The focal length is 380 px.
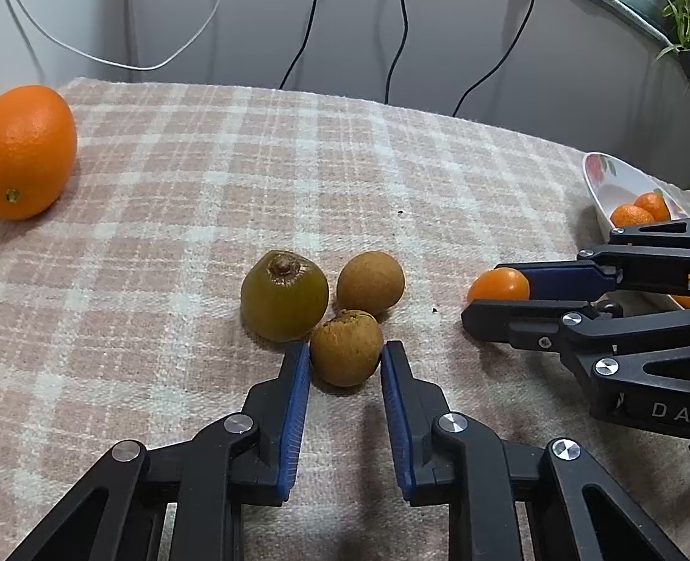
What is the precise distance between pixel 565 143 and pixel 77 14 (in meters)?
0.705

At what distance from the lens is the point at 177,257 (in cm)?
14.8

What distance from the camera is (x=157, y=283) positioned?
138 millimetres

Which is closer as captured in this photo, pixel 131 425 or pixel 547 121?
pixel 131 425

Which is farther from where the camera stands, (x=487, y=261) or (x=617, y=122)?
(x=617, y=122)

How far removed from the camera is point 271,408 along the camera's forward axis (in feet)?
0.289

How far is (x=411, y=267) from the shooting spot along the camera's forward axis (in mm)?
172

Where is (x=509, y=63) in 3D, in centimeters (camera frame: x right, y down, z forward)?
(22.8, -29.5, 41.7)

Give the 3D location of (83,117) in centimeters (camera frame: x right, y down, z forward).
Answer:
(-18.1, -10.8, 19.3)

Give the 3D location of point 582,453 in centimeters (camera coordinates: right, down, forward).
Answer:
(5.2, 3.9, 6.4)

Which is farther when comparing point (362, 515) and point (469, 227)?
point (469, 227)

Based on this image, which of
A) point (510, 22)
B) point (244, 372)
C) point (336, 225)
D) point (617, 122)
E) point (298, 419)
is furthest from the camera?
point (617, 122)

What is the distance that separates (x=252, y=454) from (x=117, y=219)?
0.134m

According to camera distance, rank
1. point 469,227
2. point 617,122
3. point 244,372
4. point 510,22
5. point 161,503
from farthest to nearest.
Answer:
point 617,122 → point 510,22 → point 469,227 → point 244,372 → point 161,503

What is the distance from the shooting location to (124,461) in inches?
2.49

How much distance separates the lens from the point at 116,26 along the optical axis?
295 millimetres

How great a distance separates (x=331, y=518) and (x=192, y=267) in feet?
0.358

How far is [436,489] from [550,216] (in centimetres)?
22.2

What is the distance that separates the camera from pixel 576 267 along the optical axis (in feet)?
0.451

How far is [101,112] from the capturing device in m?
0.200

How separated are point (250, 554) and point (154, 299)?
9.9 cm

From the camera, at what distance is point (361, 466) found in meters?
0.113

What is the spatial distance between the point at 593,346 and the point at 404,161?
0.543 ft
